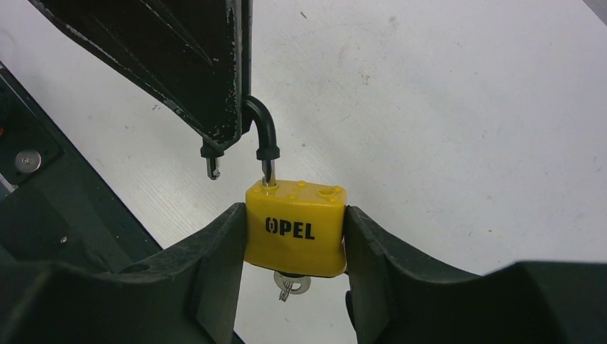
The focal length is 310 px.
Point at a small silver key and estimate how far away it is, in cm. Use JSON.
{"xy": [285, 282], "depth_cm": 14.6}
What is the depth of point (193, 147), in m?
0.404
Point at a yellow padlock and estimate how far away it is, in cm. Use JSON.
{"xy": [295, 209], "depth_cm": 12.8}
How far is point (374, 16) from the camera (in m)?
0.443
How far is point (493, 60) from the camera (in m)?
0.451
